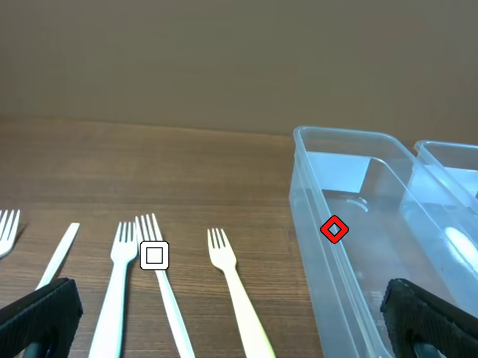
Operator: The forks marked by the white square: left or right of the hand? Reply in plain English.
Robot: Should be left.
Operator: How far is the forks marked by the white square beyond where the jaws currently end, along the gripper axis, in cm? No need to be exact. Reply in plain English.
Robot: Approx. 19 centimetres.
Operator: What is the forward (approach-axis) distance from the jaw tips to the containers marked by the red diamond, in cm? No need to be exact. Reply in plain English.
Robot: Estimated 13 centimetres.
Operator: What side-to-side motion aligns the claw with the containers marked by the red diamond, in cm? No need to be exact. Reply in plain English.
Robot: Just about 7 centimetres to the right.
